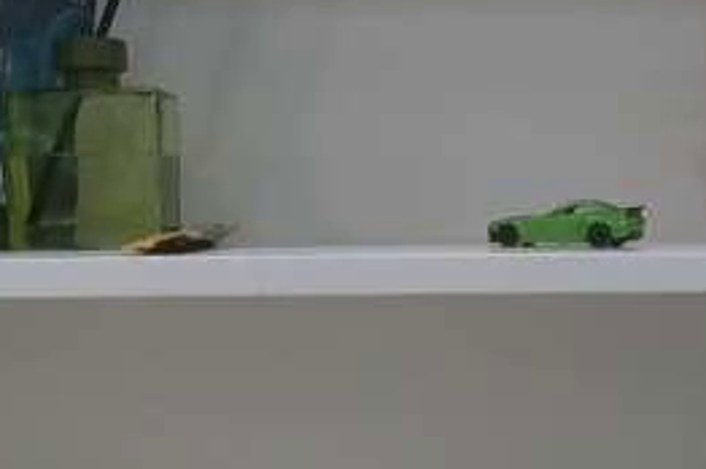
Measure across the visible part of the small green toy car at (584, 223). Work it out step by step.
True size: about 7.6 cm
Opposite edges: (494, 223), (642, 223)
Size in the image = 642 - 494 = 148 px
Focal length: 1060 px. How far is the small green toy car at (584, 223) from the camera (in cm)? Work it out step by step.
Depth = focal length * true size / size in the image = 1060 * 7.6 / 148 = 54.4 cm
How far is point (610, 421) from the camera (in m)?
0.738
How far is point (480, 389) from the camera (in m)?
0.733
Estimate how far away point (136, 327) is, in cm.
72.5
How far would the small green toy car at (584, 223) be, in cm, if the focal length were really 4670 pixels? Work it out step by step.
Depth = focal length * true size / size in the image = 4670 * 7.6 / 148 = 239.8 cm
